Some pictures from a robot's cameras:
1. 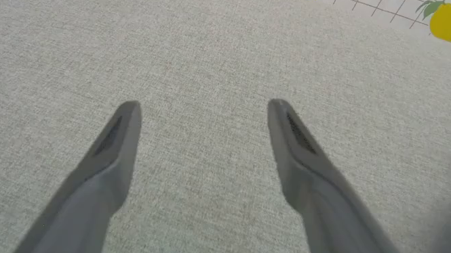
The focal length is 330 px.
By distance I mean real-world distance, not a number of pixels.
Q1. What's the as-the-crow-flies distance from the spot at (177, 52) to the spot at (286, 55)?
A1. about 84 mm

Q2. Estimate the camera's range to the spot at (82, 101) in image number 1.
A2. about 184 mm

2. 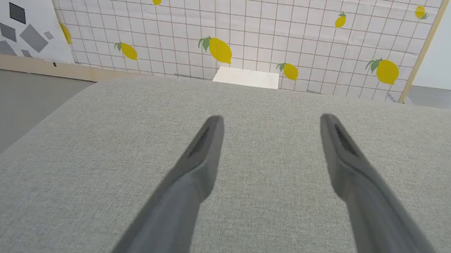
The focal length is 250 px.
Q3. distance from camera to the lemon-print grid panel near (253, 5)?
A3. about 745 mm

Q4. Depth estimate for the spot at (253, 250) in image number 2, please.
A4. about 191 mm

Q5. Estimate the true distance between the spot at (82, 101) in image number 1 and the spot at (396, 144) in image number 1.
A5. about 189 mm

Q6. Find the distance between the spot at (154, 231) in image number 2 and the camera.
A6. about 66 mm

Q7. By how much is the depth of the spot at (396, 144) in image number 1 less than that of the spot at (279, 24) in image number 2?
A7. 550 mm

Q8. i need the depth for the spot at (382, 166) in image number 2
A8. about 247 mm

